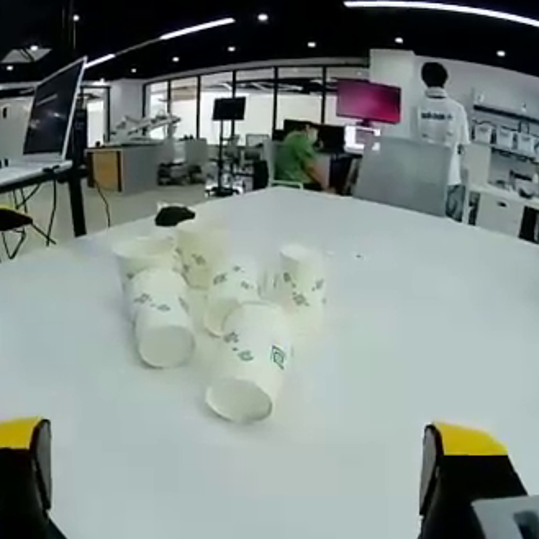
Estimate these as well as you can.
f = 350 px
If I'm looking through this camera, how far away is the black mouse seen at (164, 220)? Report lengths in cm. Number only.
78.2
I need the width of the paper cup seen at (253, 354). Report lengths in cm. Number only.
5.5
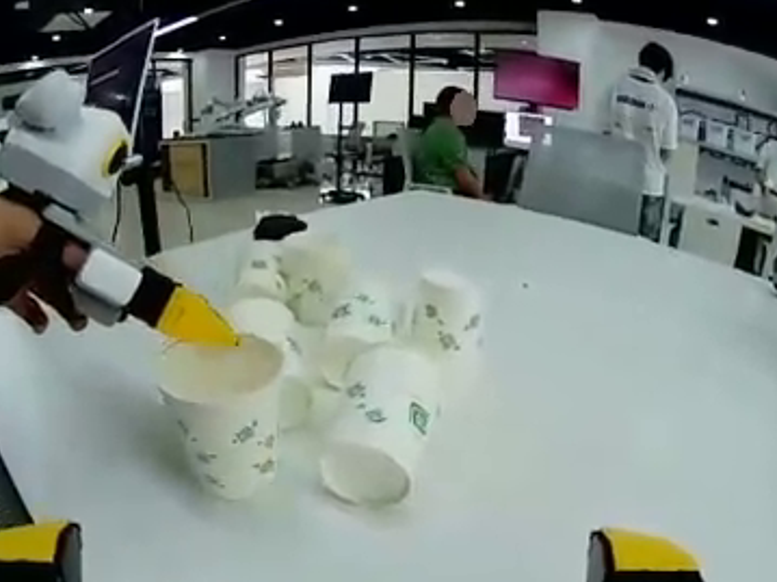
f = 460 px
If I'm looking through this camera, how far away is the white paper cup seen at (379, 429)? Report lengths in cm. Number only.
24.0
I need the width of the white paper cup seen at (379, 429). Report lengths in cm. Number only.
5.3
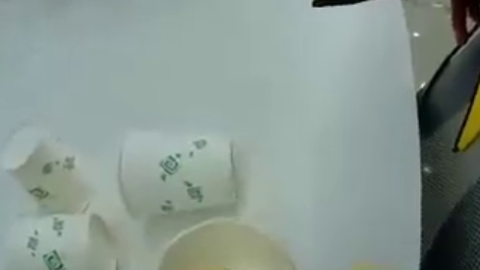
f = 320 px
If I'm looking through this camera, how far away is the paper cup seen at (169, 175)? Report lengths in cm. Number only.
20.8
